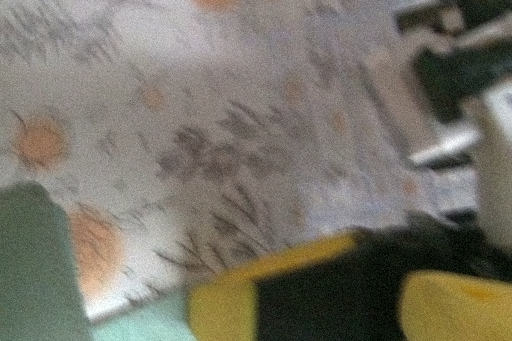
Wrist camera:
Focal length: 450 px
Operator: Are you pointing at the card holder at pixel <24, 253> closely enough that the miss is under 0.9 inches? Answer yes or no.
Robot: No.
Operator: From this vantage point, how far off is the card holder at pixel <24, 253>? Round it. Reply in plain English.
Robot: From the lens, the card holder at pixel <24, 253> is about 4 inches away.
